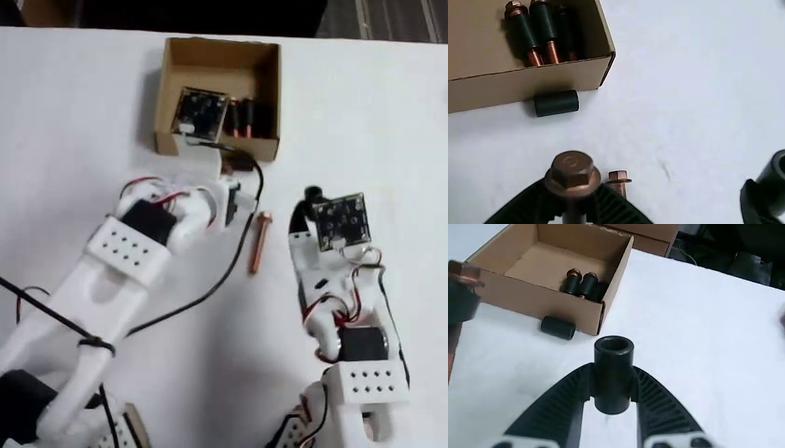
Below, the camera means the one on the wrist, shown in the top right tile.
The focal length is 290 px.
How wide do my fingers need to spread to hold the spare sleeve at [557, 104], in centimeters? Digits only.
2.2
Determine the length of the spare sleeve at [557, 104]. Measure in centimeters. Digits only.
4.4
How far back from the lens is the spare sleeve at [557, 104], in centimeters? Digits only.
28.5
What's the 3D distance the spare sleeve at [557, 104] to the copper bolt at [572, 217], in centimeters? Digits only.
17.6
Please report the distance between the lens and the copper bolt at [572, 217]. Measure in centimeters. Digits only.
12.3
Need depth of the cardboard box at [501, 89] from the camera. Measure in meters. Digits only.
0.267
